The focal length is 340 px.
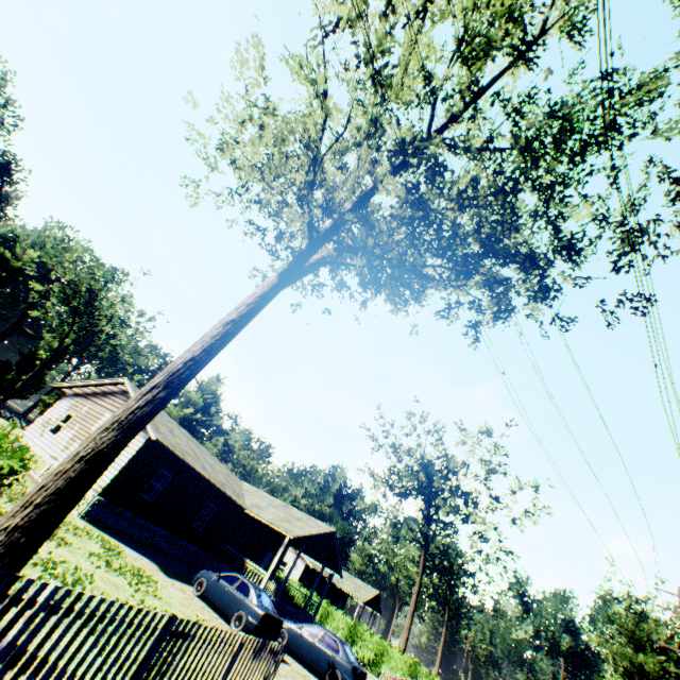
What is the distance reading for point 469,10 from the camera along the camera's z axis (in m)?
8.46

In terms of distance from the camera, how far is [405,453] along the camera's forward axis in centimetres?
3666

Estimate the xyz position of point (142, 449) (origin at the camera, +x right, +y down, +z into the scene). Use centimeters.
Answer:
(-1057, 590, 1823)

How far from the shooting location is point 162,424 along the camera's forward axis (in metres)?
20.6

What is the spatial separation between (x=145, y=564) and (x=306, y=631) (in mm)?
8109

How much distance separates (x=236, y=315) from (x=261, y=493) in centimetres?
2626

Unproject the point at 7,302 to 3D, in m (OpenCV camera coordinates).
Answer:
(-75.99, -8.63, 77.81)

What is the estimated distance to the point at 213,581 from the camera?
15.7m

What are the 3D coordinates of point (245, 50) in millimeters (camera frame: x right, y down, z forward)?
(-2068, -6367, 7477)

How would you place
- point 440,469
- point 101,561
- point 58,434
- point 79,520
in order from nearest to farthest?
point 101,561 → point 79,520 → point 58,434 → point 440,469

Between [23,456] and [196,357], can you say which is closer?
[23,456]

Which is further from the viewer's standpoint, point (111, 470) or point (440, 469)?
point (440, 469)

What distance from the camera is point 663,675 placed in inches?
1236

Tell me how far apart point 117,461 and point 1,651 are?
16.2m

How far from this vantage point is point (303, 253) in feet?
31.8

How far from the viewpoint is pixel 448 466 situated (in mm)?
32375

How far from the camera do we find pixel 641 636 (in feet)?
106

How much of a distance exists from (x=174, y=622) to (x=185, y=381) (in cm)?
425

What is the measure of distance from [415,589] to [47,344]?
7433cm

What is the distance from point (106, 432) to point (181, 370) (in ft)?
5.64

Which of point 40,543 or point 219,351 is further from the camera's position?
point 219,351

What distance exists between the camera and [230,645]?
722 centimetres

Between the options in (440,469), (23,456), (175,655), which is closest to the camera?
(23,456)
